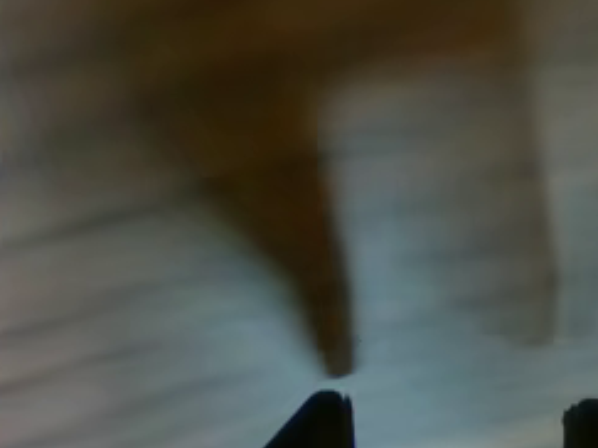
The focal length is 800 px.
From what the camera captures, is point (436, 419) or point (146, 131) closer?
point (146, 131)

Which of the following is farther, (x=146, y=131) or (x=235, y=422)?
(x=235, y=422)

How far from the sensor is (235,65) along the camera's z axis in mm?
83

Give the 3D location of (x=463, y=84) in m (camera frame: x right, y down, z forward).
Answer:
(0.018, -0.015, 0.083)

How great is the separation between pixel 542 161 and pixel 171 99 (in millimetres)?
41

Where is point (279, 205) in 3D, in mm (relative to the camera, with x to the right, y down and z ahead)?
(-2, -2, 93)

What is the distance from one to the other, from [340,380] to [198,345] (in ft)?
0.061

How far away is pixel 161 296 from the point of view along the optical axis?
0.332ft

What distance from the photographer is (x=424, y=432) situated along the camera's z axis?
11.3 centimetres

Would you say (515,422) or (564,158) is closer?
(564,158)

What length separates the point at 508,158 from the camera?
88mm

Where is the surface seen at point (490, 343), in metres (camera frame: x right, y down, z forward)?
(0.025, 0.016, 0.103)

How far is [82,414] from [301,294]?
34 mm

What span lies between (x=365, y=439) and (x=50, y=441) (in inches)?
1.61

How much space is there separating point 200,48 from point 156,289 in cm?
3.1

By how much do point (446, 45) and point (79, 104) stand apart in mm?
38

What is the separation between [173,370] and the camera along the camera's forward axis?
0.354ft

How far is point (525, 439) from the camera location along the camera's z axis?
0.373 feet

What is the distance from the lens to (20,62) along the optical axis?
85 millimetres

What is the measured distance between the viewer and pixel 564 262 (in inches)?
3.76

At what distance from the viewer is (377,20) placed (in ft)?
0.260
